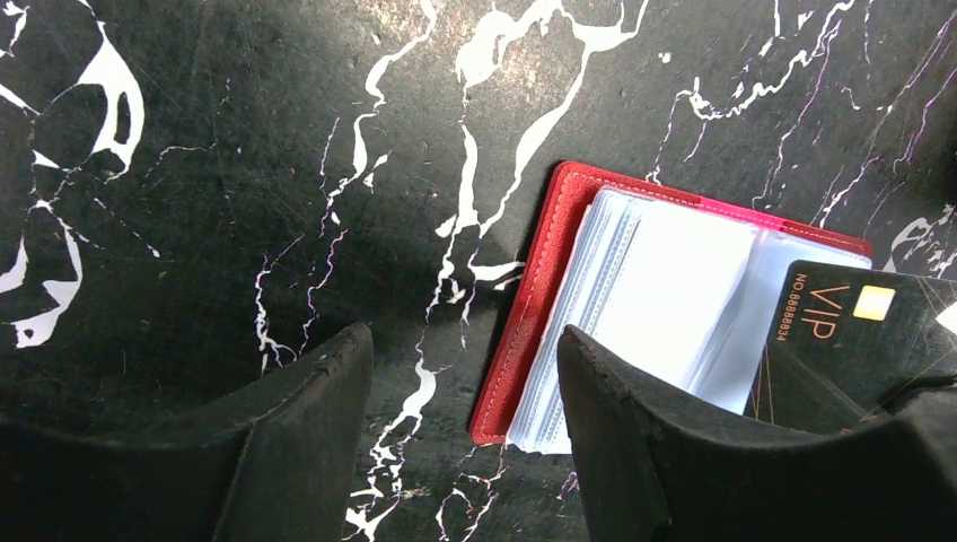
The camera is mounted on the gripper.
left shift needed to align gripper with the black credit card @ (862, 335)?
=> No
